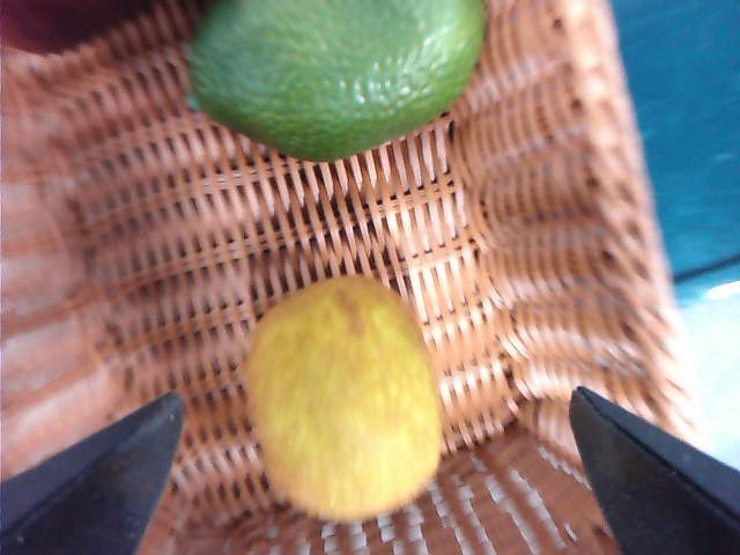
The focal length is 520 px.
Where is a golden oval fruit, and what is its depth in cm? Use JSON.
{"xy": [343, 399], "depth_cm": 14.3}
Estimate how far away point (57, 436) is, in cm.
15.9
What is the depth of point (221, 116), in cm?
14.2
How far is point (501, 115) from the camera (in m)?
0.151
